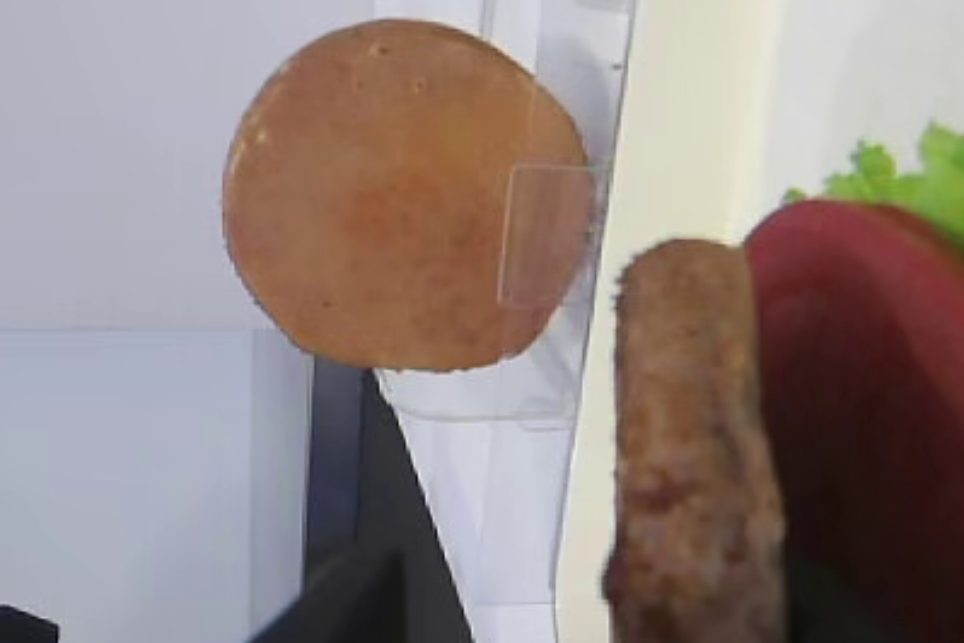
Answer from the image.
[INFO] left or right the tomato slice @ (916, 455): right
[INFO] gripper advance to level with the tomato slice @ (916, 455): 2.1 centimeters
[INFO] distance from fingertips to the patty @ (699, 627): 2.4 centimeters
